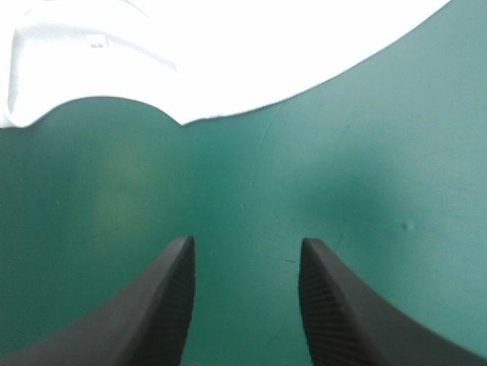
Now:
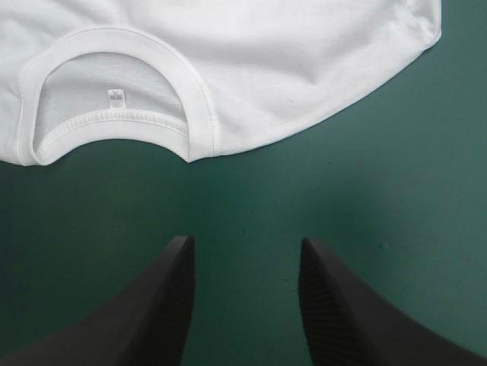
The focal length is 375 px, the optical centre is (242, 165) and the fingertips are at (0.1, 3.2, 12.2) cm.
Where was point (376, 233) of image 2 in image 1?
[399, 211]
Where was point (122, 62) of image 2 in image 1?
[102, 2]
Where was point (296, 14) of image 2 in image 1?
out of view
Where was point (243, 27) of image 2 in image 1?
out of view
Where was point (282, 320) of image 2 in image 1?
[286, 306]
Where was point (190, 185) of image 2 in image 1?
[184, 152]
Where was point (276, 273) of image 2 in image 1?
[280, 254]
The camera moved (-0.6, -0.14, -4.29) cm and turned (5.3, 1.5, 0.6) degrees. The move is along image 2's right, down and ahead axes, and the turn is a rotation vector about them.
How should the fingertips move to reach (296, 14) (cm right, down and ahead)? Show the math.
Match in image 1: out of view, so can't triangulate
Depth by eye ≈ 28.1 cm
Right of the camera = (x − centre x) × depth / focal length = (296 − 242) × 28.1 / 375 = 4.0 cm
Down from the camera = (y − centre y) × depth / focal length = (14 − 165) × 28.1 / 375 = -11.3 cm
From the fingertips = (right, down, depth) − fingertips = (4.0, -11.3, 28.1) − (0.1, 3.2, 12.2) = (3.9, -14.5, 15.9) cm
If I closed now, would that point be between the fingertips? no
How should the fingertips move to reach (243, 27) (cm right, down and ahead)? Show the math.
Match in image 1: out of view, so can't triangulate
Depth by eye ≈ 29.4 cm
Right of the camera = (x − centre x) × depth / focal length = (243 − 242) × 29.4 / 375 = 0.1 cm
Down from the camera = (y − centre y) × depth / focal length = (27 − 165) × 29.4 / 375 = -10.8 cm
From the fingertips = (right, down, depth) − fingertips = (0.1, -10.8, 29.4) − (0.1, 3.2, 12.2) = (0.0, -14.0, 17.2) cm
If I closed now, would that point be between the fingertips? no
